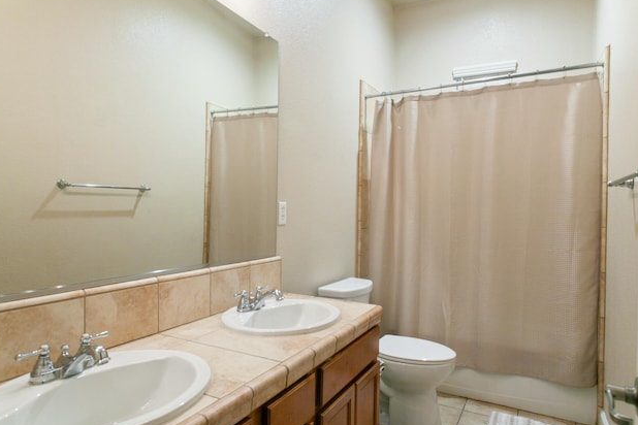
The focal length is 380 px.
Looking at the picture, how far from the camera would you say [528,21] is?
9.63ft

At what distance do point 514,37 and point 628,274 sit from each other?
215 cm

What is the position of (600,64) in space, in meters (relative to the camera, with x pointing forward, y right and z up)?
(2.18, 1.62, 0.85)

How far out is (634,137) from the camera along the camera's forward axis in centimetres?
153

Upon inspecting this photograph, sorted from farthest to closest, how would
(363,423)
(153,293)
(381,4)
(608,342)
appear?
(381,4)
(608,342)
(363,423)
(153,293)

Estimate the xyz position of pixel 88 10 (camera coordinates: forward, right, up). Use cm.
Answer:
(109, -67, 59)

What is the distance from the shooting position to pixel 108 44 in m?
1.14

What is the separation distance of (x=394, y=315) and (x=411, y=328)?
5.8 inches

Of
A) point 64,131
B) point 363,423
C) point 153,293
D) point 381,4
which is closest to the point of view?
point 64,131

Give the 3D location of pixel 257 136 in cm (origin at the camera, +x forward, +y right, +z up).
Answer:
(180, -29, 36)

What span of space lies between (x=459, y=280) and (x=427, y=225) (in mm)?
424

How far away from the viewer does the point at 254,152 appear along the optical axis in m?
1.79

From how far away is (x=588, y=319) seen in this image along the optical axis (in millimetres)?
2226

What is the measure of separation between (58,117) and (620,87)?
2.34 meters

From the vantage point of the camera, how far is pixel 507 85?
2433mm

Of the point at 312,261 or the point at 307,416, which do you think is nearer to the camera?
the point at 307,416

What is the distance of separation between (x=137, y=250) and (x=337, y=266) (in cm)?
147

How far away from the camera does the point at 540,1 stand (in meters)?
2.89

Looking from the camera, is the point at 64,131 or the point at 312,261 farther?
the point at 312,261

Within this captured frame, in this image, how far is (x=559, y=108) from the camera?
90.6 inches

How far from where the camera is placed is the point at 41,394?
32.3 inches

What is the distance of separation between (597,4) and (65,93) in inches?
129

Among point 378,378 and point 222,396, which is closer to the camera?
point 222,396
